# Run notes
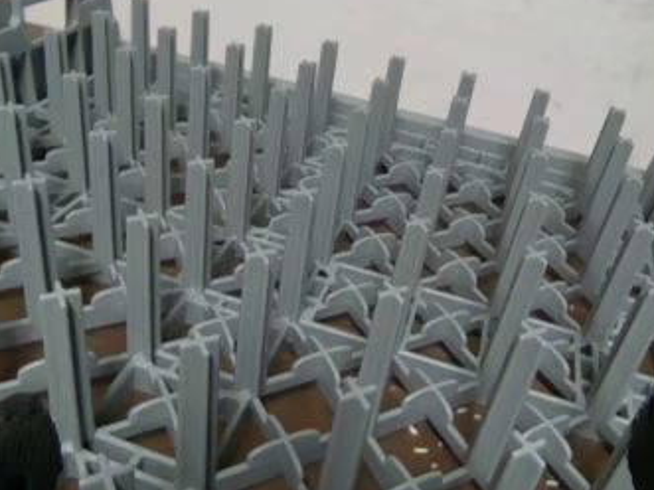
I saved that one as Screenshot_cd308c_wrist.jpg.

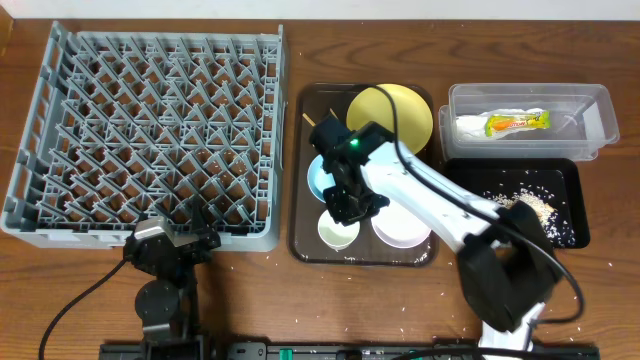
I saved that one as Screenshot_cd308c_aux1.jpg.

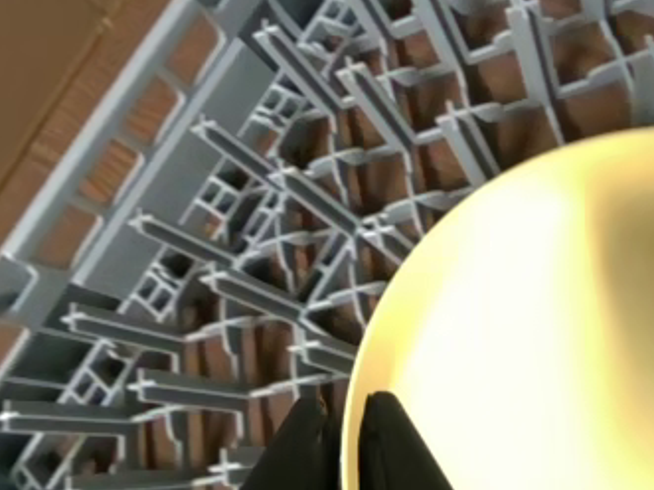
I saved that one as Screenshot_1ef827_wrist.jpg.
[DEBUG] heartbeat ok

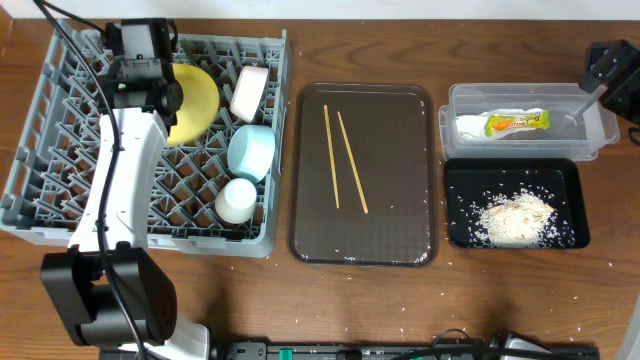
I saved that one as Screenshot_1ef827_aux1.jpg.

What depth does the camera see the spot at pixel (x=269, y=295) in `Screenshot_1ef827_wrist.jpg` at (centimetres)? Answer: 34.0 cm
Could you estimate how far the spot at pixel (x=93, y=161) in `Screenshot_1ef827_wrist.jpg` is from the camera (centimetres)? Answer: 33.0 cm
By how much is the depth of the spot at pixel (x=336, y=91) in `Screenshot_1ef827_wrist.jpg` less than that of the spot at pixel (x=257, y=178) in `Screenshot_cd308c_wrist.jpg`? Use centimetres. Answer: 8.8 cm
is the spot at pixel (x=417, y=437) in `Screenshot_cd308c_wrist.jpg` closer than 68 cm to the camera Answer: yep
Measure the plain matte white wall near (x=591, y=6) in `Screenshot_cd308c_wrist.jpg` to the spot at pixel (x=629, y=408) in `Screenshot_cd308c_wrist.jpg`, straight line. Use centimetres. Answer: 37.1 cm
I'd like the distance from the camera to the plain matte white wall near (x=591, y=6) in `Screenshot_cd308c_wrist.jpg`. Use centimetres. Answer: 53.7 cm
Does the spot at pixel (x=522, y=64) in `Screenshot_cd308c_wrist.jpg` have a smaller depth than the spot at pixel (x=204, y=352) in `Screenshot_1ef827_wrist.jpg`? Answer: nope
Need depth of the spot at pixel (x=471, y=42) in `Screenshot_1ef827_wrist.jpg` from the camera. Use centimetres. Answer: 34.9 cm
